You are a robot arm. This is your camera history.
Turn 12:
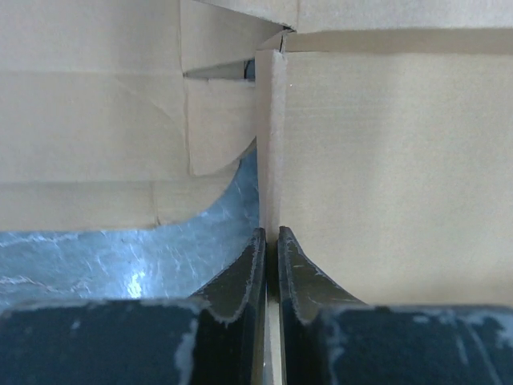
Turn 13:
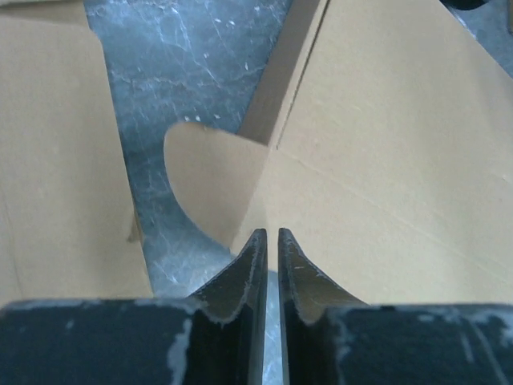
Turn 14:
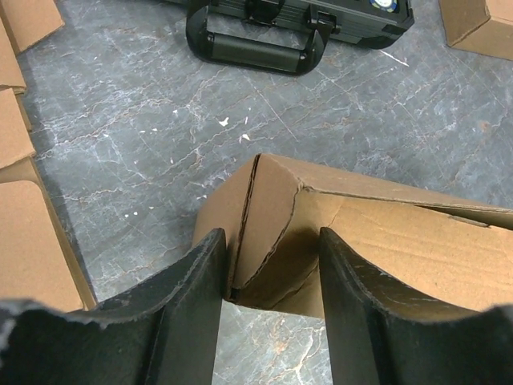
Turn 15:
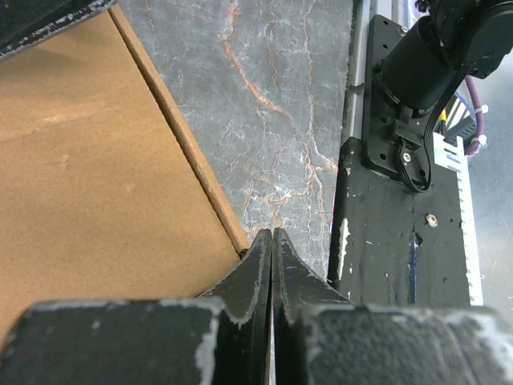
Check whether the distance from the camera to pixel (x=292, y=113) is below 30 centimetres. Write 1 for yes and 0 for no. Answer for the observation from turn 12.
1
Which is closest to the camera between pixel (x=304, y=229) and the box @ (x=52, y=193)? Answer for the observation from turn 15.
The box @ (x=52, y=193).
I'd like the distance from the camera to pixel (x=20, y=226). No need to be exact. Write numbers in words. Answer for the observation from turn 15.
Twelve centimetres.
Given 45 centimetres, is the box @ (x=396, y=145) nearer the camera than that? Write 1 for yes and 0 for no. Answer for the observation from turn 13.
1
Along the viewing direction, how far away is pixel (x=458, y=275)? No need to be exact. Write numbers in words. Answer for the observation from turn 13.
Twenty-four centimetres.
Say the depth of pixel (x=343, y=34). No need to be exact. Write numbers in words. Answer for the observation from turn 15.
Thirty-five centimetres.
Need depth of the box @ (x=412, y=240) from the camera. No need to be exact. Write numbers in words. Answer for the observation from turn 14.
Sixteen centimetres.
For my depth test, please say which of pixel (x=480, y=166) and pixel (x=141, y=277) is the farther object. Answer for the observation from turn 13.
Pixel (x=480, y=166).
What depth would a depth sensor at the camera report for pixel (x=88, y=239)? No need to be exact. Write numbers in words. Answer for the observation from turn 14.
Twenty-nine centimetres.
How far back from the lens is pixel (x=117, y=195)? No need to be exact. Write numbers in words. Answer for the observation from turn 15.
Thirteen centimetres.
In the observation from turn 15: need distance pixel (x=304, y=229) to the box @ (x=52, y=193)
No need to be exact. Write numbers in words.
Sixteen centimetres.
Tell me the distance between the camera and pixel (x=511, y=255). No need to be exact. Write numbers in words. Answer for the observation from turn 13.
Twenty-eight centimetres.
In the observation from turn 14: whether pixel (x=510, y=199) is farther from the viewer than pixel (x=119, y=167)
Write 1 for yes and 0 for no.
1
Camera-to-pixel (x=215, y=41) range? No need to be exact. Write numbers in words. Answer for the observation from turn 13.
Twenty-four centimetres.
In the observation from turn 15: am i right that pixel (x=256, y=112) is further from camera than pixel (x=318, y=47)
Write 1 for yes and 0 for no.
0
